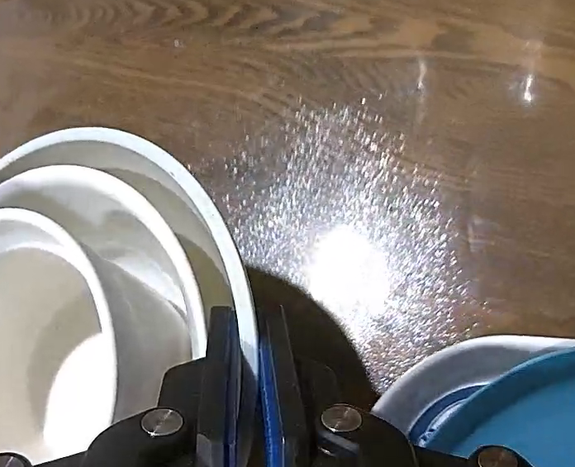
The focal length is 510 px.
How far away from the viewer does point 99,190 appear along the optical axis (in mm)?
124

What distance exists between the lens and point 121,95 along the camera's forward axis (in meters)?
0.256

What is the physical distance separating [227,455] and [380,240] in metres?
0.118

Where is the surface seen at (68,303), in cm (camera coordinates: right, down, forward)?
(-6.8, 2.3, 14.8)

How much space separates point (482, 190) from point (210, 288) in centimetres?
10.9

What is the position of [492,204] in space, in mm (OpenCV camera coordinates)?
(74, -9, 172)

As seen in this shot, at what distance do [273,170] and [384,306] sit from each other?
72 mm

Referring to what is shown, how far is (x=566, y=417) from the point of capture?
121mm

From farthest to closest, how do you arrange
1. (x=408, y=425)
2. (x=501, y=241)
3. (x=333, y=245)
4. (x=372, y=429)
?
(x=333, y=245), (x=501, y=241), (x=408, y=425), (x=372, y=429)

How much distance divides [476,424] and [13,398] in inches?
5.51

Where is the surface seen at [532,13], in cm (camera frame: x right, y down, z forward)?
(11.0, -9.3, 19.1)

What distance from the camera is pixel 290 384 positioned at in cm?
8.9

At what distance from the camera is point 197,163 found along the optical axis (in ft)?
0.728

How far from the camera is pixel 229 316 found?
0.109 metres

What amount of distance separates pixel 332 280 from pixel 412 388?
0.186ft

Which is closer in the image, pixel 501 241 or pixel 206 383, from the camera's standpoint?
pixel 206 383

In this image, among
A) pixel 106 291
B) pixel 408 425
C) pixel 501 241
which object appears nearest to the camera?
pixel 106 291

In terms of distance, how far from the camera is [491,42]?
19.3 centimetres

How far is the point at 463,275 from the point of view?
0.168m

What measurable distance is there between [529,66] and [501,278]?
0.088m

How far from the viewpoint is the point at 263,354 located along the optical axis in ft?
0.330

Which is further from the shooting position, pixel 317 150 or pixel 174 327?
pixel 317 150

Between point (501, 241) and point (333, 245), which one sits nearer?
point (501, 241)
